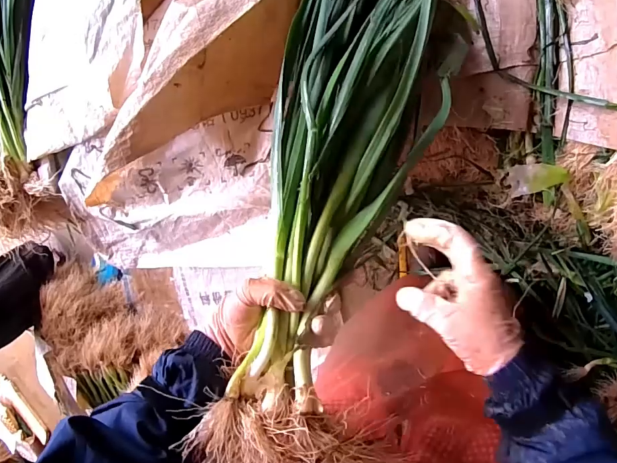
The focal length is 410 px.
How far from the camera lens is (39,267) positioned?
1.42m

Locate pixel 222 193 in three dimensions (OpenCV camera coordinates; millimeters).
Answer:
(-123, -53, 574)

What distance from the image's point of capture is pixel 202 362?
1.041 feet

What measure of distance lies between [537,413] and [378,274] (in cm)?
85.1

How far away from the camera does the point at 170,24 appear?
1.263 feet

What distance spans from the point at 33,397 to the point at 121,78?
3.02 m

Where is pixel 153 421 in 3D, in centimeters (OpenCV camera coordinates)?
(-13.2, 15.0, 29.2)

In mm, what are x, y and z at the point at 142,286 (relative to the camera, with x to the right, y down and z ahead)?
(-636, 202, 1464)

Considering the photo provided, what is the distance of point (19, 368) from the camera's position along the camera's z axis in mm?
2330

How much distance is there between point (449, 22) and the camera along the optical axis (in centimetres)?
49.0

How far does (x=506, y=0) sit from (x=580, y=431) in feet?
1.70

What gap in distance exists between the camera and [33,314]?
1.35m

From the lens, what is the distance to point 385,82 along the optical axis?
374 millimetres

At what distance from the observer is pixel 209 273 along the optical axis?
4.398 ft

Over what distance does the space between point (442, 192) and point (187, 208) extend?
428mm

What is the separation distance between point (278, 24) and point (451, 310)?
352 mm

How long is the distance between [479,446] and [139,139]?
463 mm

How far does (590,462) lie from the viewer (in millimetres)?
221
